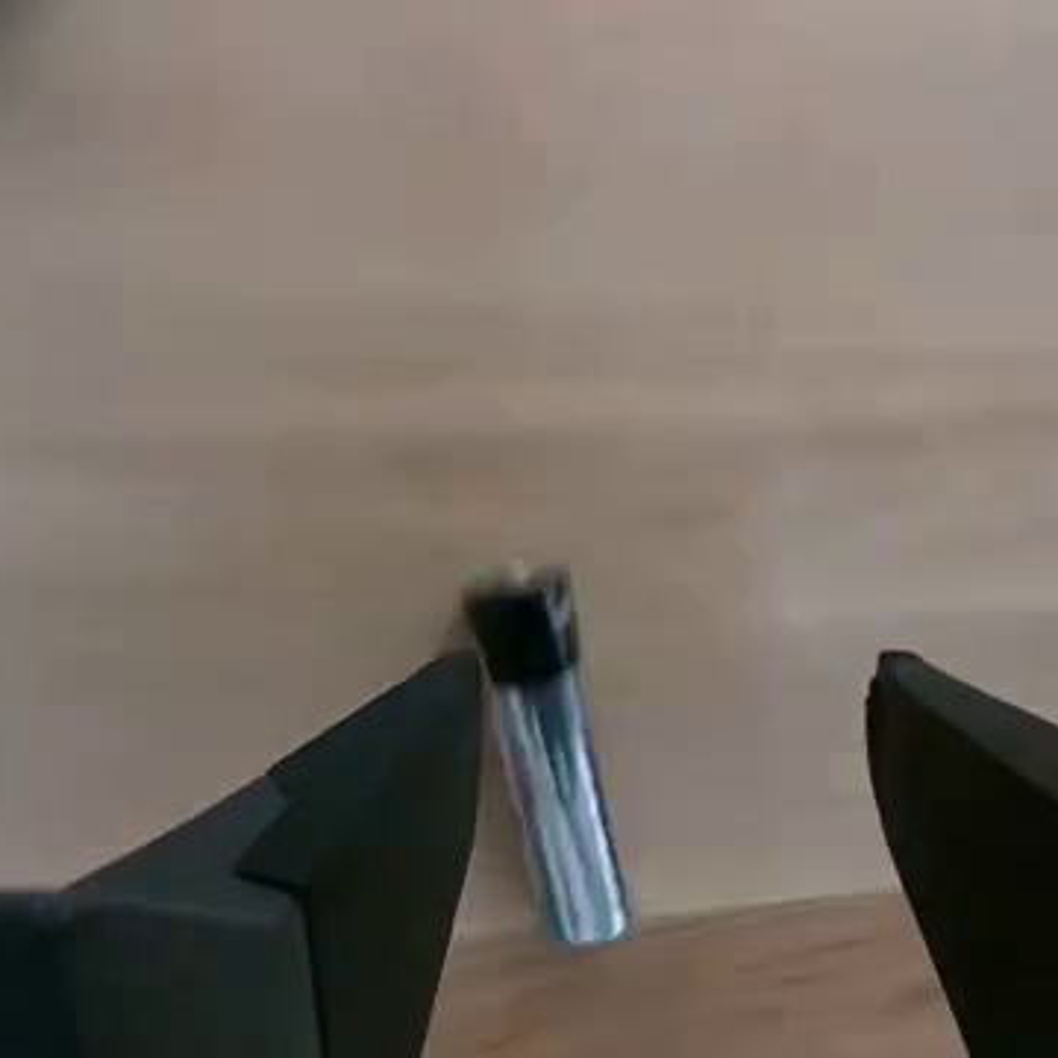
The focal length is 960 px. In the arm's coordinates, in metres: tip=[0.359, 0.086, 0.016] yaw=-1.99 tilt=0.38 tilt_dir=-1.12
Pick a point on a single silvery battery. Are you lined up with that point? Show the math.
Single silvery battery: pixel (548, 771)
Where the gripper would land: (620, 657)
Gap right in the picture ≈ -0.012 m
Gap up in the picture ≈ -0.015 m
Picture right, in the arm's axes = (cos(yaw), sin(yaw)) = (cos(-1.99), sin(-1.99)) = (-0.407, -0.913)
Picture up, in the arm's axes = (-sin(yaw), cos(yaw)) = (0.913, -0.407)
Move = gap right * picture right + gap up * picture up = -0.012 * (-0.407, -0.913) + (-0.015) * (0.913, -0.407) = (-0.009, 0.017) m
New position = tip + move = (0.359, 0.086) + (-0.009, 0.017) = (0.350, 0.103) m
Distance to move = sqrt((-0.009)^2 + 0.017^2) = 0.019 m
Lined up (within 0.02 m)? 0.019 < 0.02, so yes
